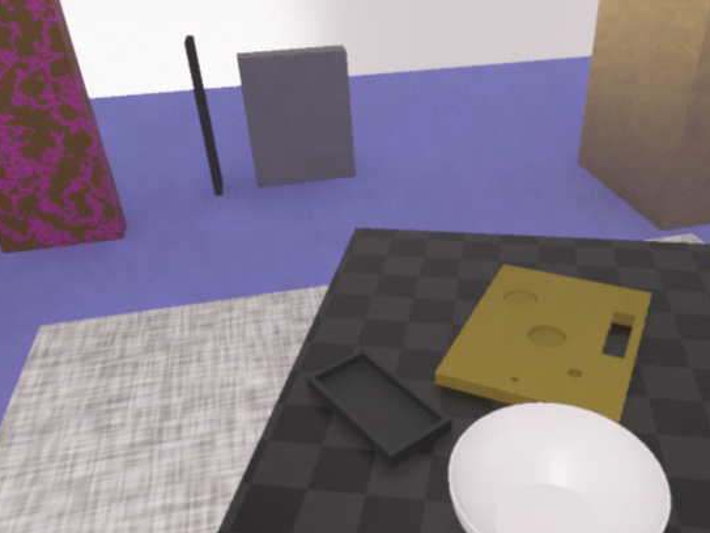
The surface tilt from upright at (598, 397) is 90 degrees.
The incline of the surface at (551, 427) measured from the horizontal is 66 degrees.
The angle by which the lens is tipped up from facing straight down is 60 degrees.
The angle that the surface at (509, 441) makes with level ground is 57 degrees.
